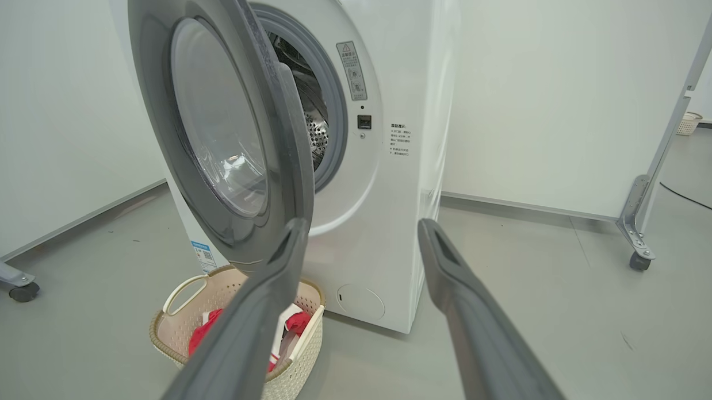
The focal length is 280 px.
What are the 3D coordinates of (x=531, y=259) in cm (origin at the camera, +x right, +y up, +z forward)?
(51.3, -17.4, 81.9)

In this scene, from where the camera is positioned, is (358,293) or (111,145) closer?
(358,293)

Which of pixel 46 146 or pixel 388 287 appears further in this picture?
pixel 46 146

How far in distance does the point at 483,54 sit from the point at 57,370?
1282 mm

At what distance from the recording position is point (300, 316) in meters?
0.525

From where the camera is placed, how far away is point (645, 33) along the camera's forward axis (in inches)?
26.42

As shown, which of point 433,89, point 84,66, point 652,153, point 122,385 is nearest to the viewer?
point 433,89

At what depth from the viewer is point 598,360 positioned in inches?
20.55

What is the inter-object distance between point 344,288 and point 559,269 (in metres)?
0.619

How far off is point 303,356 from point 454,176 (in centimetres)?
78.7

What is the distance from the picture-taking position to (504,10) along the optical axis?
770 millimetres

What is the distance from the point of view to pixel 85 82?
955 millimetres

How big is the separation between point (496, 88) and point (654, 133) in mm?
427

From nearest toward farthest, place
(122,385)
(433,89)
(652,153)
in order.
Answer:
(433,89) → (122,385) → (652,153)

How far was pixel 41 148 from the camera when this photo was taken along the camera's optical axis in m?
0.848

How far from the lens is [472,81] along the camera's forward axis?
87.1 cm

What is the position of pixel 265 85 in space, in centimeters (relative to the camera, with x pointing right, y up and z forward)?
(-7.6, 9.6, 24.4)

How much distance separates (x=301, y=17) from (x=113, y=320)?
0.799 metres

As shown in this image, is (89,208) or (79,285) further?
(89,208)

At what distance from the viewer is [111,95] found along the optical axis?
1.038m

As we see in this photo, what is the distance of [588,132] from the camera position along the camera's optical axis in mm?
807

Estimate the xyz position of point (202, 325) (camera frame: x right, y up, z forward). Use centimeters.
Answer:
(-31.6, -25.7, 55.2)

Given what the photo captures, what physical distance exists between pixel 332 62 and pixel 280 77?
18.2 cm
